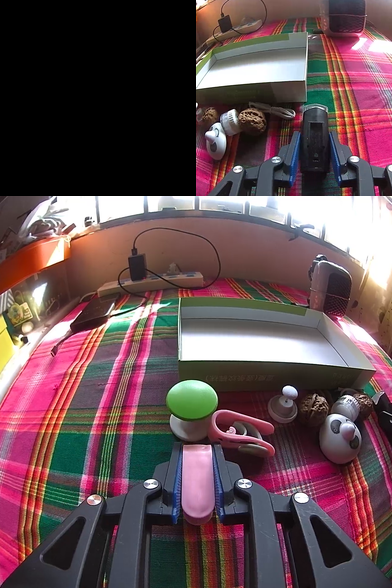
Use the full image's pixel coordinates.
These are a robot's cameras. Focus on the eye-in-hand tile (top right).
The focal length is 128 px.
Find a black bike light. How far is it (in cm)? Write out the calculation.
Position in the image: (314, 140)
Opposite edges: (300, 138), (328, 138)
Apparent size = 328 − 300 = 28 px
Real size ≈ 2.5 cm
Depth = focal length × real size ÷ apparent size = 128 × 2.5 ÷ 28 = 11.4 cm
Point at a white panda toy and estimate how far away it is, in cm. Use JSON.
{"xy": [216, 140], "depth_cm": 10.1}
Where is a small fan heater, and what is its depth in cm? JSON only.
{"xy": [344, 13], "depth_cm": 23.3}
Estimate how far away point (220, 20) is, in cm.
31.5
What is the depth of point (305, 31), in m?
0.33
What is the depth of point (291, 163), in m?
0.07
